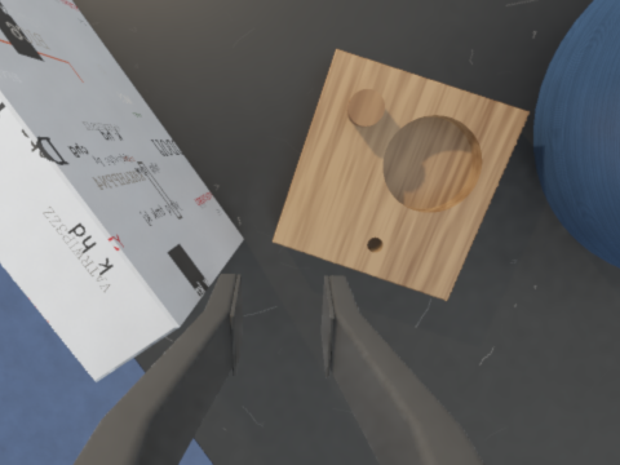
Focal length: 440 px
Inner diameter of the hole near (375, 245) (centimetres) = 0.7
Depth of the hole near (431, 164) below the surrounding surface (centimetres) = 1.2
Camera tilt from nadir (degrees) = 11
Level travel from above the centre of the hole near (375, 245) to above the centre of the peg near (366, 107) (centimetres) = 5.7
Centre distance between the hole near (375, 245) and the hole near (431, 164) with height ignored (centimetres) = 4.1
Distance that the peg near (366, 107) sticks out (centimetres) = 1.0
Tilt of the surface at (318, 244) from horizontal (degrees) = 0
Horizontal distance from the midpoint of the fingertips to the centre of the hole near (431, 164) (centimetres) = 7.2
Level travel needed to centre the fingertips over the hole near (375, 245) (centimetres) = 3.8
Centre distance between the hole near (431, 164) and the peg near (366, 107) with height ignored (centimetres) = 3.6
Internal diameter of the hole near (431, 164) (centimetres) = 4.0
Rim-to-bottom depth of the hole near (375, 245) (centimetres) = 0.9
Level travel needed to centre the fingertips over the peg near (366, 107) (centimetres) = 7.1
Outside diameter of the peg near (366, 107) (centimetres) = 1.4
